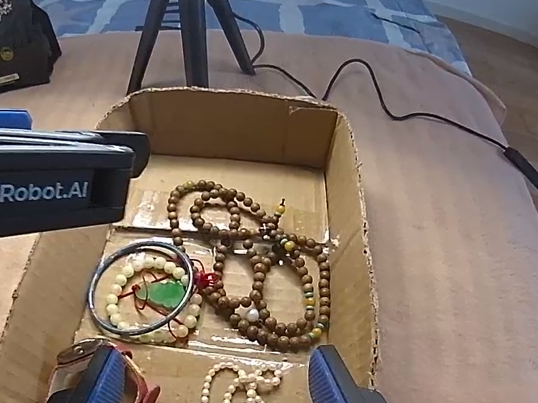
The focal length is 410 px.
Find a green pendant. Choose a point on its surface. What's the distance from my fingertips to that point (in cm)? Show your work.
Where the fingertips would meet: pixel (219, 360), depth ~ 12.9 cm
Green pendant: pixel (167, 294), depth ~ 25.3 cm
Ahead = object depth - fingertip depth = 25.3 - 12.9 = 12.4 cm
Right of the fingertips ~ -3.2 cm
Down from the fingertips ~ -0.8 cm
Total distance = sqrt(ahead**2 + right**2 + down**2) = sqrt(12.4**2 + (-3.2)**2 + (-0.8)**2) = 12.8 cm
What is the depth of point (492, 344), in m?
0.232
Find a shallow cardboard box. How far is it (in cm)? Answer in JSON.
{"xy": [270, 146], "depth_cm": 30.7}
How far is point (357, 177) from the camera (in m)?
0.231
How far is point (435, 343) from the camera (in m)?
0.234
